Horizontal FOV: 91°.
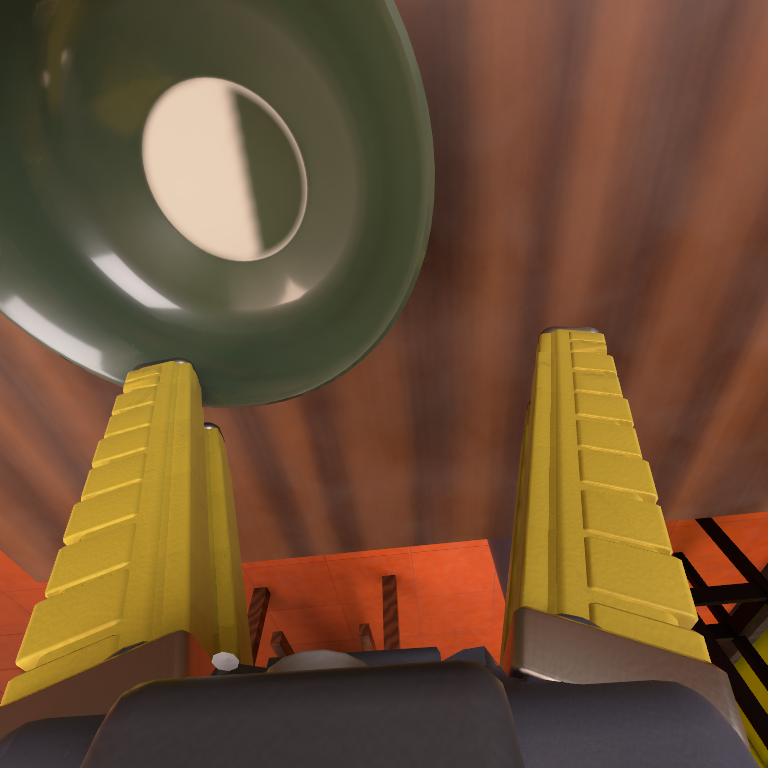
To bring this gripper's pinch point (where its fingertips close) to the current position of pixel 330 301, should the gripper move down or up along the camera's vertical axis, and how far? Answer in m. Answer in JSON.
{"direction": "up", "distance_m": 0.037}

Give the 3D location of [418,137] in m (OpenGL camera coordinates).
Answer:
(0.009, 0.063, -0.097)

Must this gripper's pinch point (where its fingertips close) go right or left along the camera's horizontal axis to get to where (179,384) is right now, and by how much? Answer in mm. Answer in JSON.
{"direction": "left", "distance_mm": 59}

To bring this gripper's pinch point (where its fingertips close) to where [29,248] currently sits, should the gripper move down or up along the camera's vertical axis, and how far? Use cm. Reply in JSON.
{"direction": "up", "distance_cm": 4.9}

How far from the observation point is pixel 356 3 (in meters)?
0.088

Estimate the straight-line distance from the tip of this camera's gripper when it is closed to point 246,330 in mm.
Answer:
62

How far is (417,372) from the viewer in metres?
0.202

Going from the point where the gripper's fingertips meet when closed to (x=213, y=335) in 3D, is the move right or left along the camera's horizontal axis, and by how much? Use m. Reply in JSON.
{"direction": "left", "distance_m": 0.068}

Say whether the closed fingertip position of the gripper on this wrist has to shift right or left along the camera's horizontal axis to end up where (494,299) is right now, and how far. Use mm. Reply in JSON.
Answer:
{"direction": "right", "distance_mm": 59}

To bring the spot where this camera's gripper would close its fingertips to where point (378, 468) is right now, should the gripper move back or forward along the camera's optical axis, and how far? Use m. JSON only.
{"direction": "forward", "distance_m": 0.094}

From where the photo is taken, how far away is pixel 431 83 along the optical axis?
13.6 cm

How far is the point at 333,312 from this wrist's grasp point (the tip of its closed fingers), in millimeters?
36

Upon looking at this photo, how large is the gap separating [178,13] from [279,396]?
12.1 centimetres

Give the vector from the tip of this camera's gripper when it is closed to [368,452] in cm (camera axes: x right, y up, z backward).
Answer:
(-0.4, -4.0, -8.7)

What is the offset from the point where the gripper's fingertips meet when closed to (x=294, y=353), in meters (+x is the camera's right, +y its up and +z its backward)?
(-0.031, 0.015, -0.006)

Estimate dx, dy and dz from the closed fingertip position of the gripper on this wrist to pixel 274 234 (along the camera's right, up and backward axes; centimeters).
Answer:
(-4.0, 6.4, -0.9)

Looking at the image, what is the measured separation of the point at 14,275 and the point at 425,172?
136 mm

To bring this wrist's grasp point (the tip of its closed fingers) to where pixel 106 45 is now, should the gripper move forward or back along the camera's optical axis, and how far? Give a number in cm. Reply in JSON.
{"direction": "back", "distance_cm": 3.1}

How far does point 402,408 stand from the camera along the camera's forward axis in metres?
0.215

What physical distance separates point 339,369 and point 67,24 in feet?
0.422
